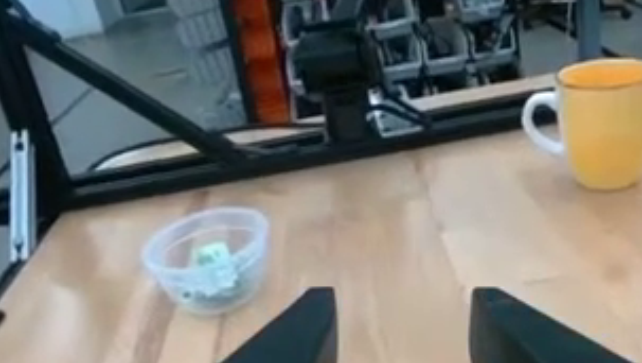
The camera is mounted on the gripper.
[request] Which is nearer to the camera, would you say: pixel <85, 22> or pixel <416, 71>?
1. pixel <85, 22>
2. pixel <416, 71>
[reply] 2. pixel <416, 71>
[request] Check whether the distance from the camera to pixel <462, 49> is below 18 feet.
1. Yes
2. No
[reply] 1. Yes
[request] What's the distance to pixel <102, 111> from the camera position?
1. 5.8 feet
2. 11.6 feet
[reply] 2. 11.6 feet
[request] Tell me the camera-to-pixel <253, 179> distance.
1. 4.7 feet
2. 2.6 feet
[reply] 2. 2.6 feet
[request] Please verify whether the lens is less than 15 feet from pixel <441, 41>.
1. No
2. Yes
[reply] 2. Yes
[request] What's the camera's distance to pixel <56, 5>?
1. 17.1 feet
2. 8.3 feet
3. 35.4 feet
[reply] 1. 17.1 feet
